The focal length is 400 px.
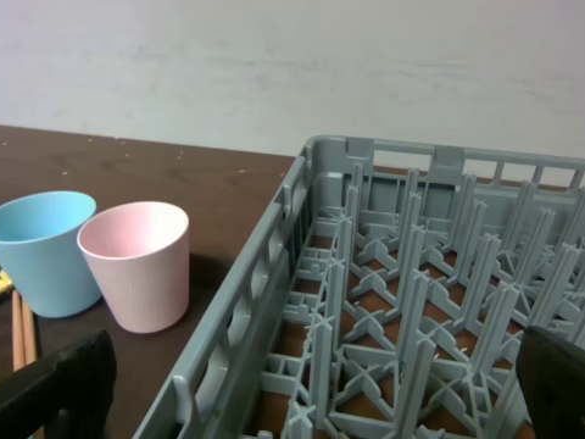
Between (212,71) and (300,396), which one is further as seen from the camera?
(212,71)

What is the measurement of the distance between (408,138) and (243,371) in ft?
1.478

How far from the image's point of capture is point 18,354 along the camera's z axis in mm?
297

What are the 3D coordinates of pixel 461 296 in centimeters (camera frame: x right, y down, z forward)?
(15.1, 6.9, 34.3)

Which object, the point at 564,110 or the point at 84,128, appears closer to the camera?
the point at 564,110

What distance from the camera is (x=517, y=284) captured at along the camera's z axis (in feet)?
1.118

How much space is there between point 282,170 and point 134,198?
8.15 inches

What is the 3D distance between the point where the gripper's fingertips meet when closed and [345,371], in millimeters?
197

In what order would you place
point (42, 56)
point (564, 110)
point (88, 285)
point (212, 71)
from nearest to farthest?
point (88, 285) < point (564, 110) < point (212, 71) < point (42, 56)

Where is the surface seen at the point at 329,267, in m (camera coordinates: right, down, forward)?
(0.024, 0.030, 0.249)

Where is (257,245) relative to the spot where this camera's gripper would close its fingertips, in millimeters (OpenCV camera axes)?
(-28, -18, 162)

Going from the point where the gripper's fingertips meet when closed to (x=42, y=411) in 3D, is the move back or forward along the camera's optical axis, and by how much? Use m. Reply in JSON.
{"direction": "back", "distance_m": 0.024}

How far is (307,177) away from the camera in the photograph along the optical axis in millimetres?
395

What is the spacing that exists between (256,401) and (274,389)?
0.048 ft

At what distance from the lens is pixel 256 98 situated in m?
0.607

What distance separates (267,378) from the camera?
26.9 cm

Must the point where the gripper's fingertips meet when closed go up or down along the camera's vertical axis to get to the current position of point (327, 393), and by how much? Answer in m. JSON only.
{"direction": "down", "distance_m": 0.067}

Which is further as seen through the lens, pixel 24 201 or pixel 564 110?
pixel 564 110

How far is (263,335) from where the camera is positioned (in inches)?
10.65

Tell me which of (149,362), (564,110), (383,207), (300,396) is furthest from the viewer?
(564,110)

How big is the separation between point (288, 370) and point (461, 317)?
144 mm

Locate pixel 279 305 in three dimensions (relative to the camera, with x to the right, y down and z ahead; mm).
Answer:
(-9, 66, 307)

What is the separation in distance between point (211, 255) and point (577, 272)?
1.159 ft

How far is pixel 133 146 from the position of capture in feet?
2.184

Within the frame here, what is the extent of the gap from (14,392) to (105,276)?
0.740ft

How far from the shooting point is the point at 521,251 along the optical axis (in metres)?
0.382

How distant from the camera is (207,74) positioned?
0.610 metres
